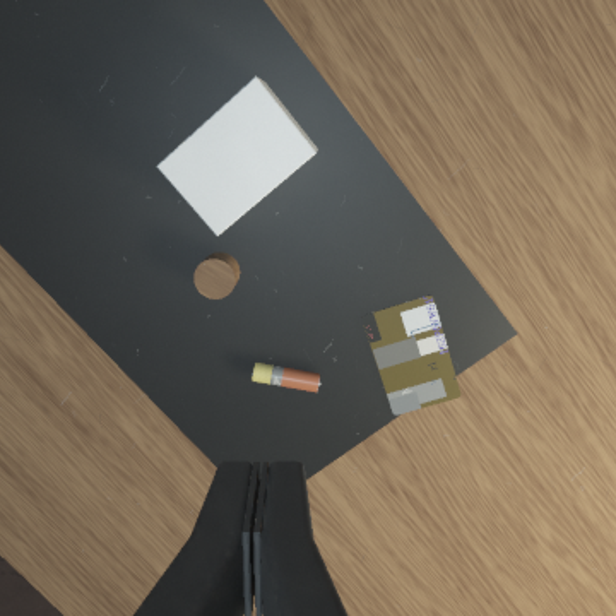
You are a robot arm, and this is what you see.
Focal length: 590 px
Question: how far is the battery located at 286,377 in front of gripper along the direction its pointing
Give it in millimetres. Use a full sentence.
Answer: In the pointing direction, the distance still to close between the jaws and the battery located at 286,377 is 283 millimeters.

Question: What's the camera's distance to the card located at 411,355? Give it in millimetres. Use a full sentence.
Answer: The camera is separated from the card located at 411,355 by 440 millimeters.

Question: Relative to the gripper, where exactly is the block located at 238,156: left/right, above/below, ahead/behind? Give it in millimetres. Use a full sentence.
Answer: For the jaws to reach the block located at 238,156, they need to travel 31 millimeters left, 61 millimeters up and 246 millimeters forward.

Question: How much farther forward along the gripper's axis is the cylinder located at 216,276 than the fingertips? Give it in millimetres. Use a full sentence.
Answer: In the pointing direction, the distance still to close between the jaws and the cylinder located at 216,276 is 276 millimeters.

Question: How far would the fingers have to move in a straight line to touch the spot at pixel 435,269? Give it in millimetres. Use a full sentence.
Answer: From the fingertips, the distance to the spot at pixel 435,269 comes to 312 millimeters.

